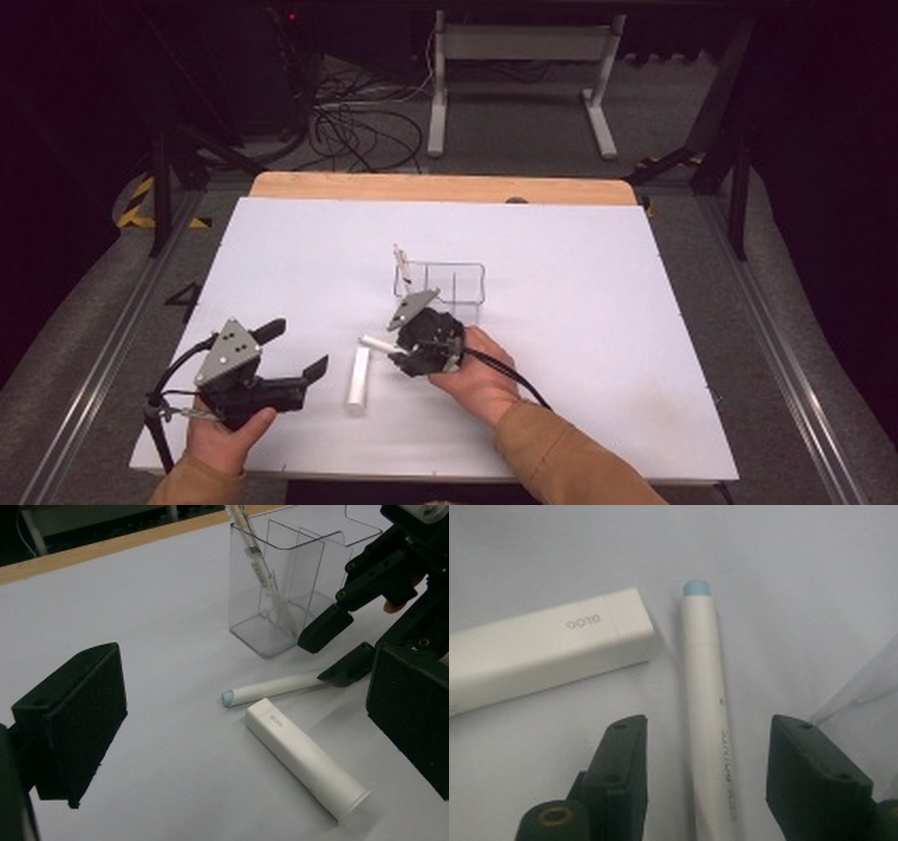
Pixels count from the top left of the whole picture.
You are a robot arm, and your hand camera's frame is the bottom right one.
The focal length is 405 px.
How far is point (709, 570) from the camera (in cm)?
16.3
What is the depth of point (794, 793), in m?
0.08
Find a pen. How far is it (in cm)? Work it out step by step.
Location: (715, 778)
Endpoints: (690, 766), (732, 761)
Size in the image = sqrt((732 - 690)^2 + (766 - 761)^2) = 42 px
Real size: about 1.3 cm
Depth = focal length * real size / size in the image = 405 * 1.3 / 42 = 12.5 cm
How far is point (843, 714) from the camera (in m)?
0.14
